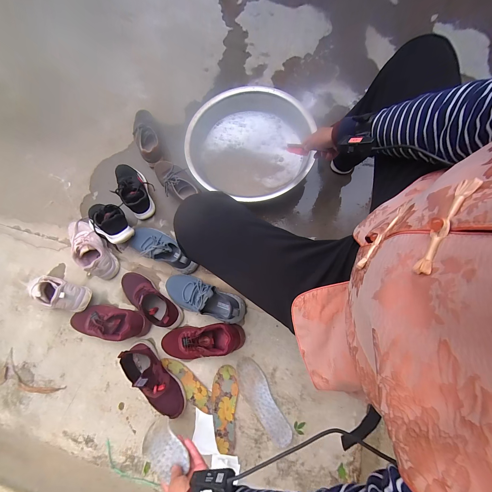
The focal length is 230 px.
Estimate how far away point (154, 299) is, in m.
0.699
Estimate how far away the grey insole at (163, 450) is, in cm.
54.0
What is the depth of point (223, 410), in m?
0.684
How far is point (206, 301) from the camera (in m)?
0.677
